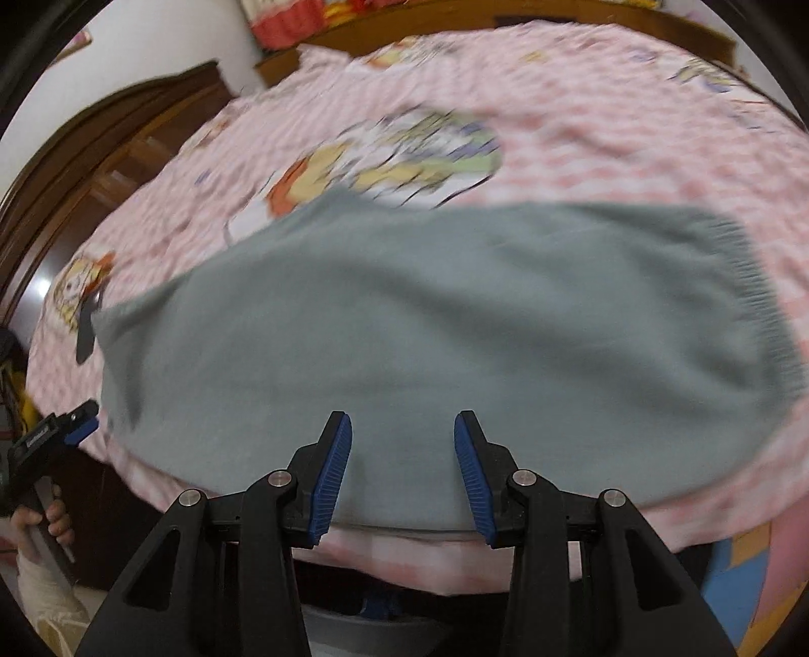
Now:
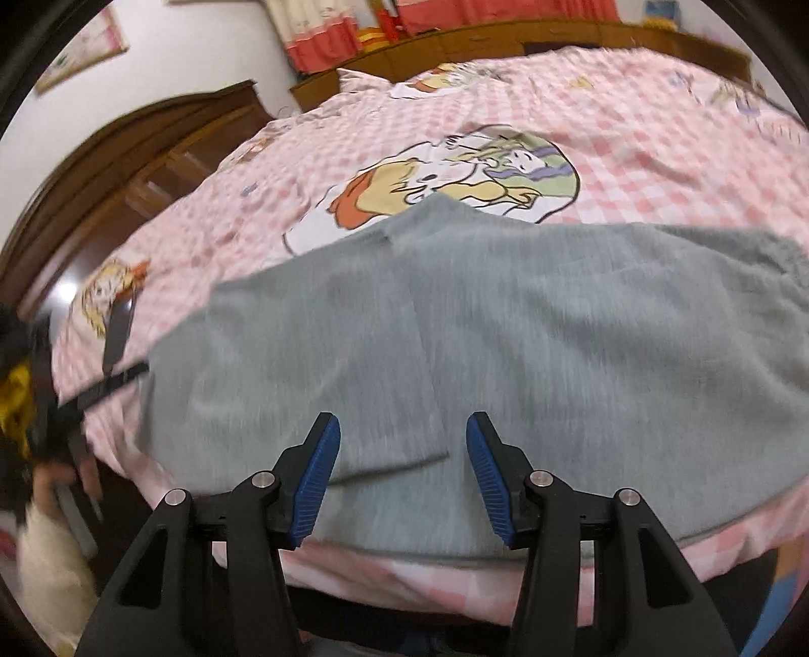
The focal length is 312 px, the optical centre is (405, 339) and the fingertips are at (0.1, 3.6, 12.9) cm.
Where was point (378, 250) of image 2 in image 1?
[286, 243]
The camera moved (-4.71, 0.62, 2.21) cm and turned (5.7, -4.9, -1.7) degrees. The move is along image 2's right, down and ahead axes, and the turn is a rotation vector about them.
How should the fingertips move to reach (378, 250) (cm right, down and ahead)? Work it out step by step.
Match in image 1: (286, 243)
Lens distortion: too large to triangulate
Depth by eye ≈ 19.4 cm
Right of the camera ≈ -1.7 cm
Down from the camera ≈ -5.7 cm
Offset = (right, down, depth) − fingertips = (-1.7, -5.7, 19.4) − (0.1, 3.6, 12.9) = (-1.8, -9.3, 6.5) cm
Between the fingers? no
